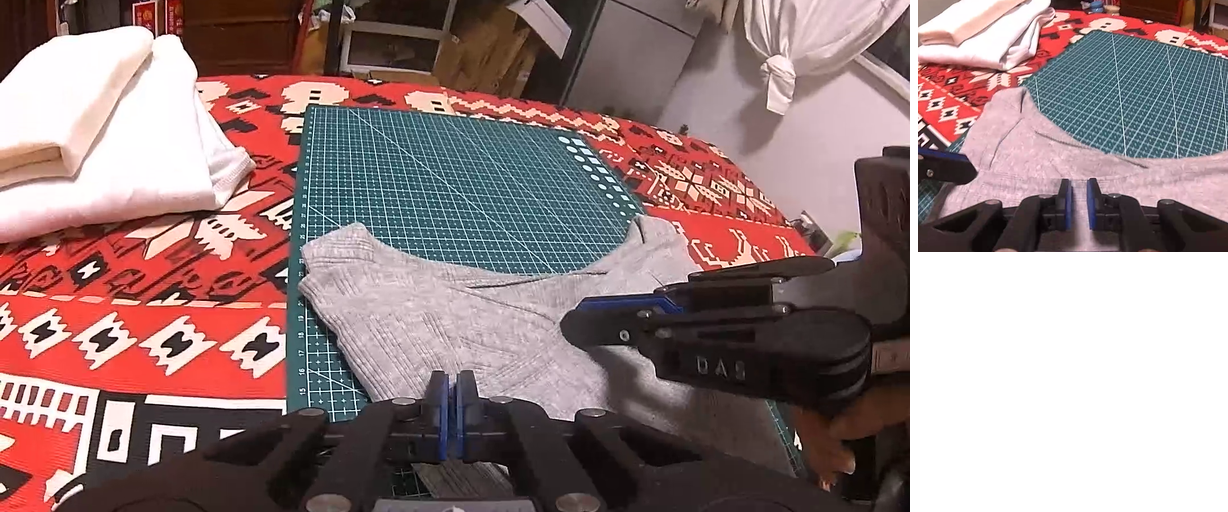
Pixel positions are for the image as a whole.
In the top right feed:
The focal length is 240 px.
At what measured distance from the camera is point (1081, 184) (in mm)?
166

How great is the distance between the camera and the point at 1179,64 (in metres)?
0.290

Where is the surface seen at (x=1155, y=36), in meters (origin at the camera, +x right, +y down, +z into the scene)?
(0.136, -0.148, 0.363)

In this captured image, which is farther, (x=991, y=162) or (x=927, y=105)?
(x=927, y=105)

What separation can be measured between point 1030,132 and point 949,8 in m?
0.391

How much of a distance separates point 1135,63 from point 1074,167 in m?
0.185

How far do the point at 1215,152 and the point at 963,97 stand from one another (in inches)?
12.12

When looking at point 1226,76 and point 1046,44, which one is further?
point 1046,44

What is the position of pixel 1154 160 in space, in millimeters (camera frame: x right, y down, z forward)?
(62, 27, 175)

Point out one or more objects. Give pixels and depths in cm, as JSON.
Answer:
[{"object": "green mat", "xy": [1152, 94], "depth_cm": 25.2}]

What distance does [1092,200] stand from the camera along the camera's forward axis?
0.352 feet

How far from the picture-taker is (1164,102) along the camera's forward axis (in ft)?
0.791

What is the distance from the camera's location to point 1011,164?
0.608 feet

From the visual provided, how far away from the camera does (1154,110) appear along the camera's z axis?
234 mm

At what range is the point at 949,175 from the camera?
156mm

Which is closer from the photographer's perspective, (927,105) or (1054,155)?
(1054,155)

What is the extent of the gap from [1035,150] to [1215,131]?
0.167 metres

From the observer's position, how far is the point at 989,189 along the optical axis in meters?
0.170
